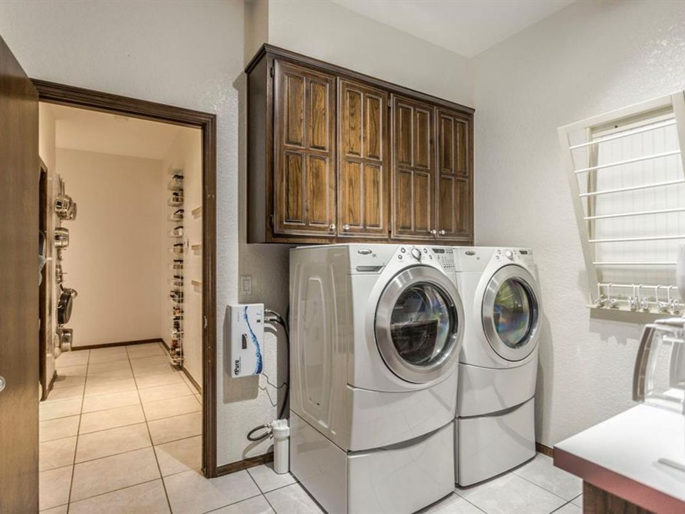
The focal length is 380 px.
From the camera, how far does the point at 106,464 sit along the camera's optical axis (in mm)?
2419

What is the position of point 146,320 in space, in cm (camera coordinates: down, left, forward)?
(99, 305, 586)

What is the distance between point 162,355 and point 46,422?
2.17 m

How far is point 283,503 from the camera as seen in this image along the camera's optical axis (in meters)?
2.06

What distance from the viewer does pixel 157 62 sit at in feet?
7.03

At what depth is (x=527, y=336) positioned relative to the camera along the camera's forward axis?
8.16 ft

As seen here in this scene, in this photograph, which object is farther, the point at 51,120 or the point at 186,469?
the point at 51,120

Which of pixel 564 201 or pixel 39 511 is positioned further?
pixel 564 201

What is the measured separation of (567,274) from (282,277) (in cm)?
188

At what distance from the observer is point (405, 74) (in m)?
2.84

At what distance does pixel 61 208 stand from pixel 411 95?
3881mm

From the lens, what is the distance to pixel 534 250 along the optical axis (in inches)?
108

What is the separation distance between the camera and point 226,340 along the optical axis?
229 centimetres

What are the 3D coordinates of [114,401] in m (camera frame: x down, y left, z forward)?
(1.34, 2.12, 3.47)

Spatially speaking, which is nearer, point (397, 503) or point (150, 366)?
point (397, 503)

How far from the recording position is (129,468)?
2.38 metres

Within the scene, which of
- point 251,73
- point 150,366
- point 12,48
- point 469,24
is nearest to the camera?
point 12,48

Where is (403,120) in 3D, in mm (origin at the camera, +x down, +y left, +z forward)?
(-934, -415, 2633)

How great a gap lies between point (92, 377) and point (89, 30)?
3.65 m

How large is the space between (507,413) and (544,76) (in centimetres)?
227

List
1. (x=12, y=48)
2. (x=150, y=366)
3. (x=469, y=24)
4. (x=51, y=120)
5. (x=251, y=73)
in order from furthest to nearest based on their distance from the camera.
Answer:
1. (x=150, y=366)
2. (x=51, y=120)
3. (x=469, y=24)
4. (x=251, y=73)
5. (x=12, y=48)

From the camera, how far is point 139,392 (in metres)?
3.71

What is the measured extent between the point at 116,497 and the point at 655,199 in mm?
3430
